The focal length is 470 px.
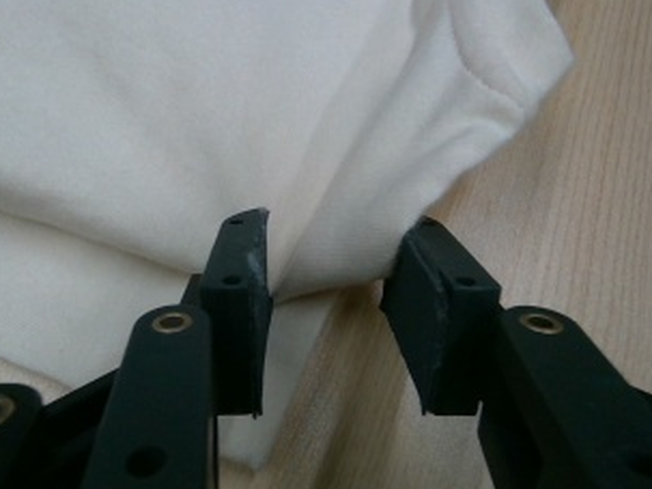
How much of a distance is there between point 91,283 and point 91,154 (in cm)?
3.2

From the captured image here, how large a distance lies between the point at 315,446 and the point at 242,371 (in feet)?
0.113

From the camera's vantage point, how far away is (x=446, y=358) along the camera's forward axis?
0.249 ft

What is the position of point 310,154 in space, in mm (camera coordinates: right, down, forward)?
(-4, -22, 115)

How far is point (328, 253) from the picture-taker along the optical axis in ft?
0.316

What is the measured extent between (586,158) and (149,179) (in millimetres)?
117

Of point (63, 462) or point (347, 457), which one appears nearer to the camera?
point (63, 462)

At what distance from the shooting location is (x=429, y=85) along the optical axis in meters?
0.115

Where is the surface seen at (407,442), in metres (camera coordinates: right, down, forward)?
(0.017, 0.043, 0.102)

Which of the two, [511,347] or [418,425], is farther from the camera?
[418,425]

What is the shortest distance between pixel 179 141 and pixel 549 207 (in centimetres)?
9.8

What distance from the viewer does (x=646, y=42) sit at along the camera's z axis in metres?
0.157

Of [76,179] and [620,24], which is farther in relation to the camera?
[620,24]

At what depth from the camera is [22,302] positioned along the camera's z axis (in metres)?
0.107

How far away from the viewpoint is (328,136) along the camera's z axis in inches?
4.62

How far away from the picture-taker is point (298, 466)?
3.86 inches

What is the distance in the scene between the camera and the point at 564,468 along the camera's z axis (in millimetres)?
54

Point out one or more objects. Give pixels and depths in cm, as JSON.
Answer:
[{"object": "shirt", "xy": [158, 119], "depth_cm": 11.5}]
